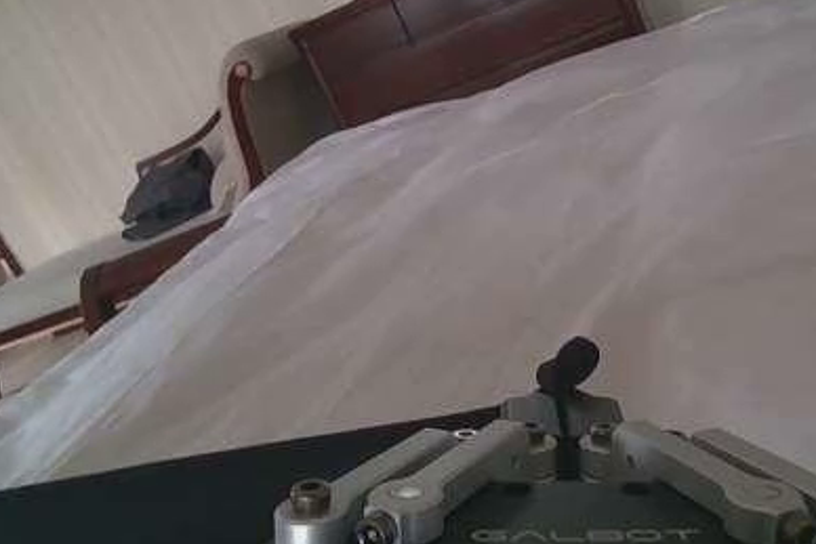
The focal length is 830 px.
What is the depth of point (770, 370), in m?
0.322
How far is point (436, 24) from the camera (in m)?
2.833
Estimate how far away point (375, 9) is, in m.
2.848
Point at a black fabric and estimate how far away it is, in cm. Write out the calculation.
Pixel: (173, 194)
Opposite edges: (122, 217), (211, 173)
Size in pixels = √((211 − 122)² + (217 − 173)²) = 99 px
True size ≈ 39.0 cm
Distance from the camera = focal length × true size ÷ size in pixels = 830 × 39.0 ÷ 99 = 327.0 cm
